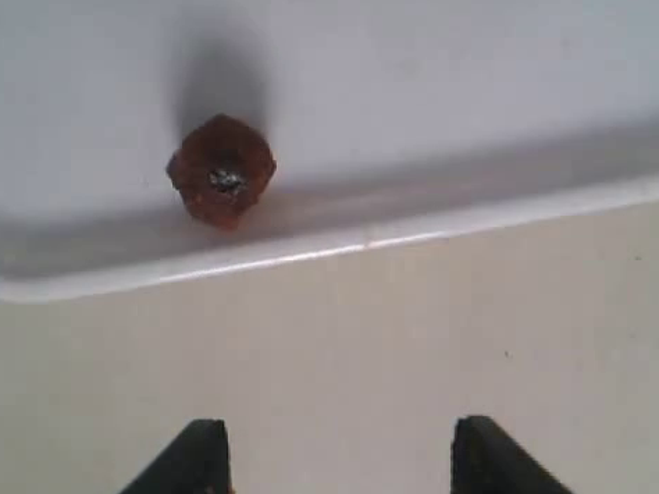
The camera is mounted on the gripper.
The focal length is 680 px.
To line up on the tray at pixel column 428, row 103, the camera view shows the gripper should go up.
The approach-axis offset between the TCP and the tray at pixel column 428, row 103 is 7.8 centimetres.
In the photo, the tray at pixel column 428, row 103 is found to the right of the gripper.
